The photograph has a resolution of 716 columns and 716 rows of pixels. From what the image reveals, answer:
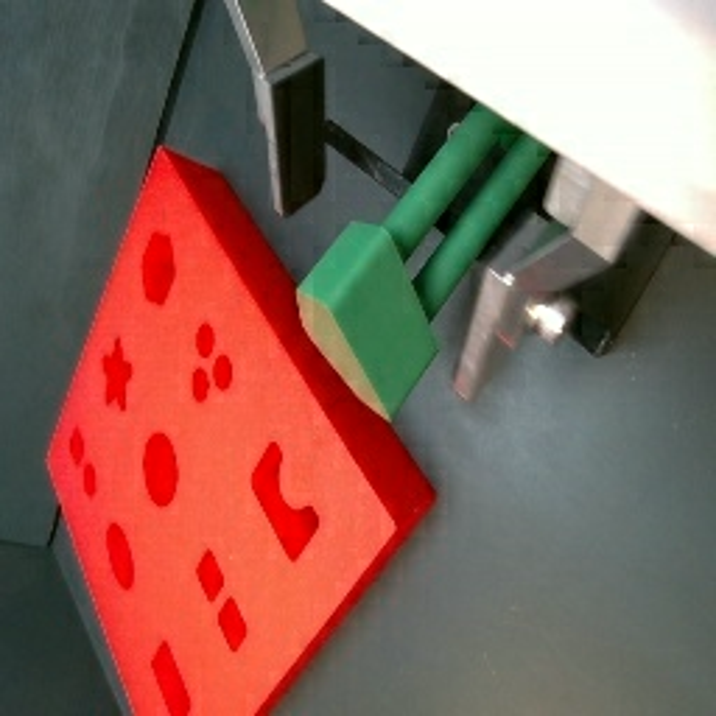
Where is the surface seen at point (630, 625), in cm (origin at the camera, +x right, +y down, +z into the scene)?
(12.1, 8.5, 18.6)

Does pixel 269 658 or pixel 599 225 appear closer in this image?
pixel 599 225

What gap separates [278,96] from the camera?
12.2 centimetres

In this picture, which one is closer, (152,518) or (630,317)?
(630,317)

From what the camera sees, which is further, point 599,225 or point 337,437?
point 337,437

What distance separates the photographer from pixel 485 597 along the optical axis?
219mm

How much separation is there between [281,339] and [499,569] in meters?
0.14

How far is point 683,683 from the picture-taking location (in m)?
0.18

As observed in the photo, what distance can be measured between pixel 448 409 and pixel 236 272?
127 millimetres

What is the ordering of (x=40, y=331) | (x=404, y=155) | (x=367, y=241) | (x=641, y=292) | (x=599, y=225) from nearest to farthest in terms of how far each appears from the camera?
(x=599, y=225) < (x=367, y=241) < (x=641, y=292) < (x=404, y=155) < (x=40, y=331)

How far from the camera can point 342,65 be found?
0.857 feet

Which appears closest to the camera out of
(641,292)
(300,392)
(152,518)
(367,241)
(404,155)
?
(367,241)

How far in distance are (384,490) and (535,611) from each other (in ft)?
0.28

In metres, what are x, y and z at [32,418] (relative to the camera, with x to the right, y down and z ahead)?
(-0.298, 0.040, 0.407)

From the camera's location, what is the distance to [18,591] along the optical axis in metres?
0.42

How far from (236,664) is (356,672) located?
0.07m

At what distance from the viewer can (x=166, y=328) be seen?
0.894 ft

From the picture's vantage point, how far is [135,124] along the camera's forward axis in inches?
13.39

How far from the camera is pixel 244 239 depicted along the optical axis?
27.3 centimetres

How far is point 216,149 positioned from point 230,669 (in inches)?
10.22

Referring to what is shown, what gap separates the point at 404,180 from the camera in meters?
0.18

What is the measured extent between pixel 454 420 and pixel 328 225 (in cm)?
11.6

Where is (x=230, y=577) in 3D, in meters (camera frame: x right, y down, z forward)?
(-0.066, 0.091, 0.244)
